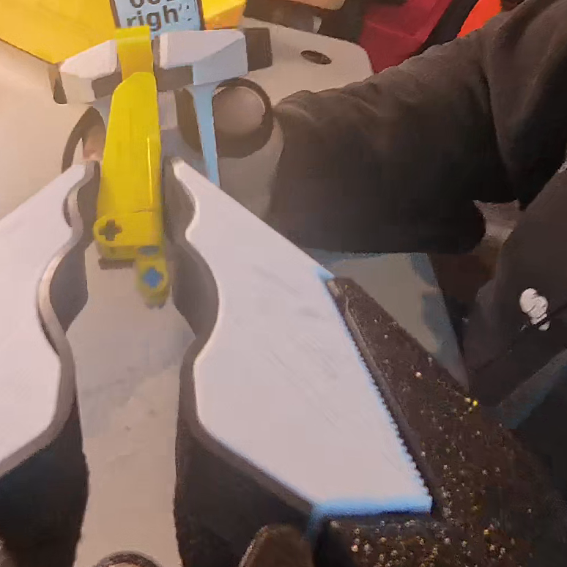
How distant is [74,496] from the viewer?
232mm

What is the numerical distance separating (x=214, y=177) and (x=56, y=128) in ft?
0.89

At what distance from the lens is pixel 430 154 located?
409 mm

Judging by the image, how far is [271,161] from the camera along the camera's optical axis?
0.29m

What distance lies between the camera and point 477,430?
0.08 metres

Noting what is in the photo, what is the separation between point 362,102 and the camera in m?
0.39

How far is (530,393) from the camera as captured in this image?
10.29 inches

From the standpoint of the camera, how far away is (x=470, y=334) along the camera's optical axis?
365 mm

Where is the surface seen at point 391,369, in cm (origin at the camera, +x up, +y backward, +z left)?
(-1.1, -8.8, -1.3)

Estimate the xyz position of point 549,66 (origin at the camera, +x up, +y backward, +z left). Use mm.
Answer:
(125, -365, -142)

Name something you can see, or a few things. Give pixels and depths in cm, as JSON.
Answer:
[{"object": "dark sleeve", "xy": [466, 116], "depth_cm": 41.0}, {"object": "blue pin", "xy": [154, 277], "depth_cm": 12.6}]

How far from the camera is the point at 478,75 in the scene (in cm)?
41.3
